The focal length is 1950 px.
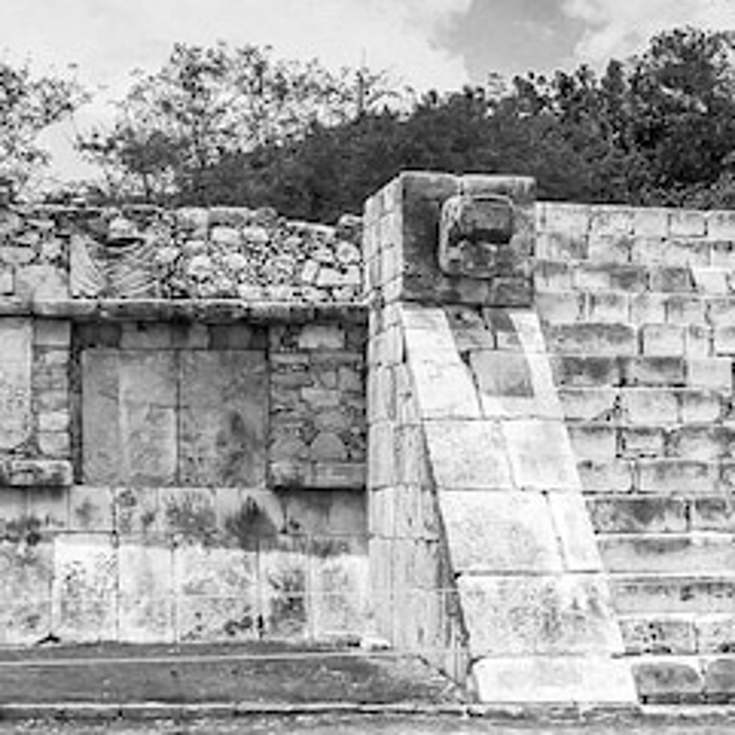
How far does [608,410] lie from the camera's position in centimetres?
1156

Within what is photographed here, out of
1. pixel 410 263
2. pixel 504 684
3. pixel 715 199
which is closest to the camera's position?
pixel 504 684

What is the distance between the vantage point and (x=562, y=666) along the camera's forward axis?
9.49 metres

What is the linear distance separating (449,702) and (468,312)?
305 centimetres

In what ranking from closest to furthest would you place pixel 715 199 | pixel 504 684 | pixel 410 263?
pixel 504 684
pixel 410 263
pixel 715 199

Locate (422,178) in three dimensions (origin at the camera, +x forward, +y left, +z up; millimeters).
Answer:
(11634, -329, 1128)

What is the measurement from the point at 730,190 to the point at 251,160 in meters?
9.09

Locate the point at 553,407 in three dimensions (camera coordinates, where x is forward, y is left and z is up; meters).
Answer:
(11.13, -1.06, -0.23)

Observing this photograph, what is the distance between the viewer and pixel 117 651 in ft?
38.3

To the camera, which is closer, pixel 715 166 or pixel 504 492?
pixel 504 492

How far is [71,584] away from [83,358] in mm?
1474

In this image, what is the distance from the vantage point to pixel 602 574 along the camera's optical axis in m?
10.0

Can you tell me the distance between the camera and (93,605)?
489 inches

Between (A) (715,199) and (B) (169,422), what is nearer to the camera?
(B) (169,422)

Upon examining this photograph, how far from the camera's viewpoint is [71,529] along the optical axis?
497 inches

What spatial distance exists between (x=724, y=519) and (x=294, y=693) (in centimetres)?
273

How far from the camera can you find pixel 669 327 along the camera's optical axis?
1243cm

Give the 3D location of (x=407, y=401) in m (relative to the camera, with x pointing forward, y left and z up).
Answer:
(11.36, -0.23, -0.19)

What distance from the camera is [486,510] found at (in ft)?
33.9

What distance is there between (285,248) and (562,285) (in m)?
1.87

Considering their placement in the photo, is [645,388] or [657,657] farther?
[645,388]

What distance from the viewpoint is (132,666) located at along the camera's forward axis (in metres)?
10.6

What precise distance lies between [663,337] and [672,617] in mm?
2774
